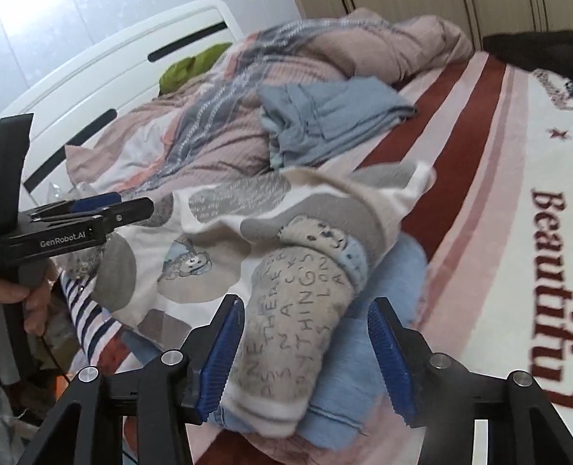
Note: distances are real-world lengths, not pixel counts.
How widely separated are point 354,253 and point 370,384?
7.8 centimetres

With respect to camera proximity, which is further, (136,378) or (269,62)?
(269,62)

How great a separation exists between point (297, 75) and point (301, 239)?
25.01 inches

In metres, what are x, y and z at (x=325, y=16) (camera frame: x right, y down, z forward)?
(0.262, -1.587, 1.724)

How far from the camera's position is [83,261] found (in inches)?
23.67

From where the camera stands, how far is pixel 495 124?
42.9 cm

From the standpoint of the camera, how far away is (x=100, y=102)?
3.338ft

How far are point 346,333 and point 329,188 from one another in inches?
3.74

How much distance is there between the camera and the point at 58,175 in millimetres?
934

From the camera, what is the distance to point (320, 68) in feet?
2.193

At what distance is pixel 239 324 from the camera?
0.120 m

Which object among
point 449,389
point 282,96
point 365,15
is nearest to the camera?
point 449,389

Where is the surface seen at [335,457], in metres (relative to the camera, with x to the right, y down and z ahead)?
(0.033, 0.167, 0.169)

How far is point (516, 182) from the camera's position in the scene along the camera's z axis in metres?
0.316

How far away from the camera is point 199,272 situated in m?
0.246

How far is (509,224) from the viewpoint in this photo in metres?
0.281

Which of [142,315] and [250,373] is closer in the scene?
[250,373]

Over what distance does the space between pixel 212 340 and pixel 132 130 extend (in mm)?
932

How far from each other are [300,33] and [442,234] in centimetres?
63.9

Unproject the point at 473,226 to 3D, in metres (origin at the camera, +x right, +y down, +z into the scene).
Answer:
(0.225, -0.007, 0.305)

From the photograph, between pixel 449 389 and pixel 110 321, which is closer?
pixel 449 389

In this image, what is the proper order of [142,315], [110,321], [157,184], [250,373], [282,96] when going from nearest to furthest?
[250,373]
[142,315]
[110,321]
[282,96]
[157,184]

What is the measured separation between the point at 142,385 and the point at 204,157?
2.096ft
